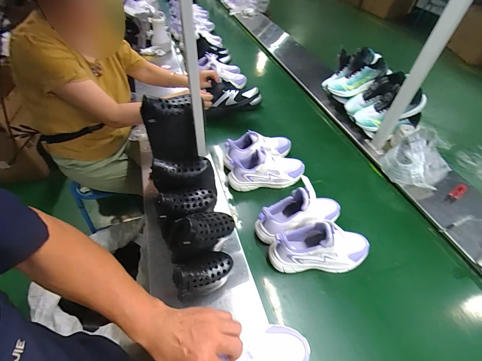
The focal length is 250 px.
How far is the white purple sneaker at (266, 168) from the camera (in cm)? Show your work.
Opposite edges: (227, 174), (304, 167)
Real span across the view ≈ 24.6 cm
Span in the image = √((304 - 227)² + (174 - 167)²) = 77 px
Depth = focal length × real span / span in the image = 250 × 24.6 / 77 = 79.9 cm
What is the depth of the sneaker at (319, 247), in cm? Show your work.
Opposite edges: (269, 246), (370, 246)
Real span across the view ≈ 24.7 cm
Span in the image = 370 - 269 = 101 px
Depth = focal length × real span / span in the image = 250 × 24.7 / 101 = 61.1 cm
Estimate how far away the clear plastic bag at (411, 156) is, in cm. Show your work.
Opposite edges: (397, 143), (436, 189)
Real span across the view ≈ 20.5 cm
Span in the image = √((436 - 397)² + (189 - 143)²) = 60 px
Depth = focal length × real span / span in the image = 250 × 20.5 / 60 = 85.4 cm
